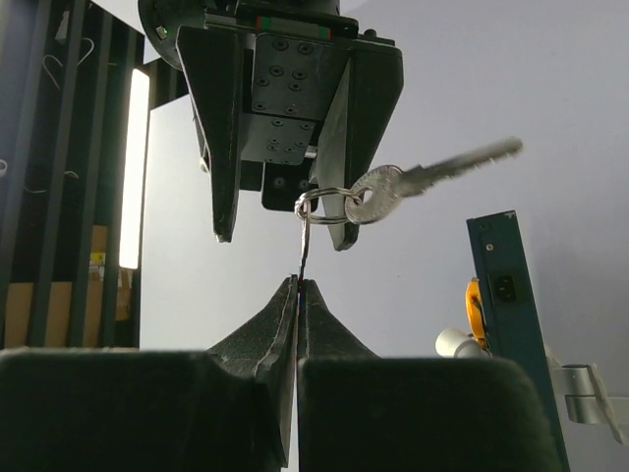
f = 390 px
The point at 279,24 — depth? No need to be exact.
15 cm, roughly.
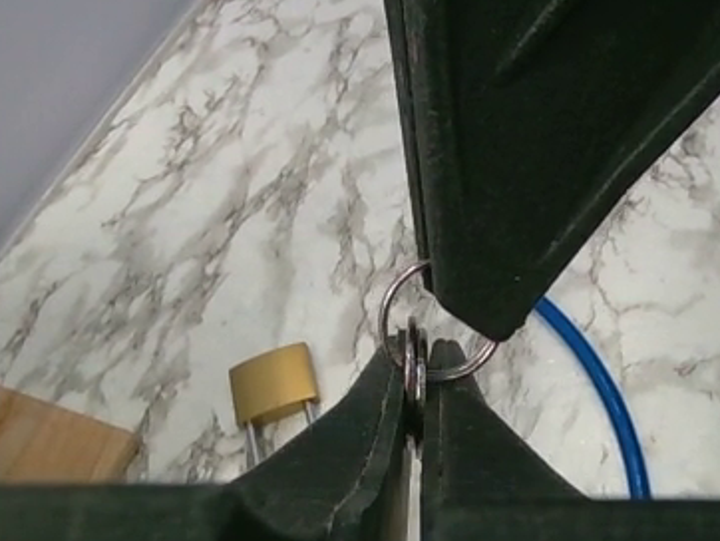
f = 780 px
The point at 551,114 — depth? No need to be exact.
10 cm, roughly.
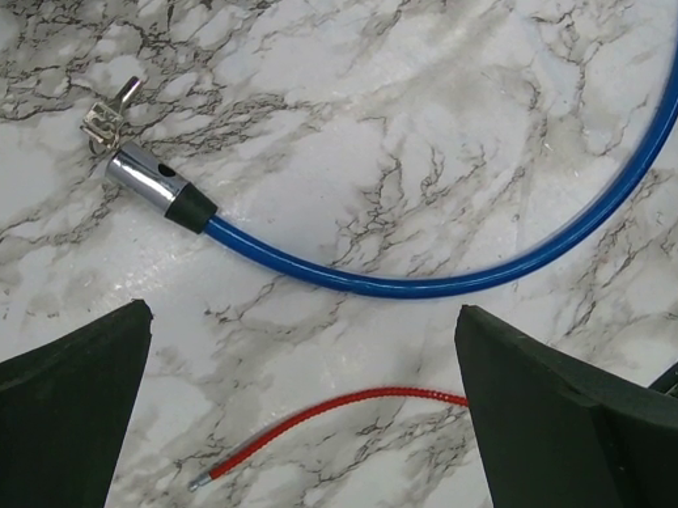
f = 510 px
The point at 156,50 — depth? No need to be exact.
29 cm, roughly.
